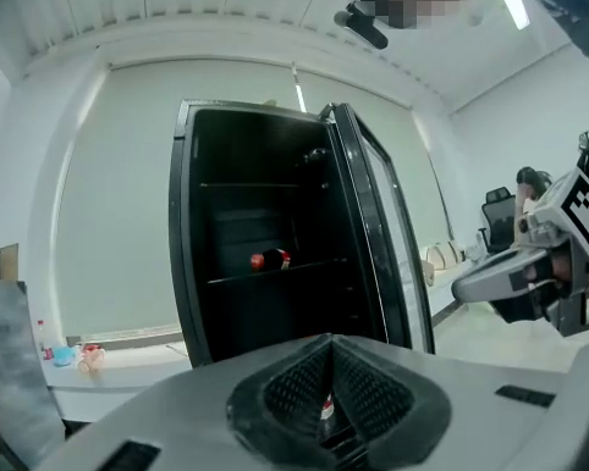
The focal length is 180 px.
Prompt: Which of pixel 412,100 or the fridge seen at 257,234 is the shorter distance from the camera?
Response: the fridge seen at 257,234

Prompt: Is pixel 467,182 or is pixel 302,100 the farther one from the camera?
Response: pixel 467,182

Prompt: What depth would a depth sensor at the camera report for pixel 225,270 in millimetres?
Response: 569 mm

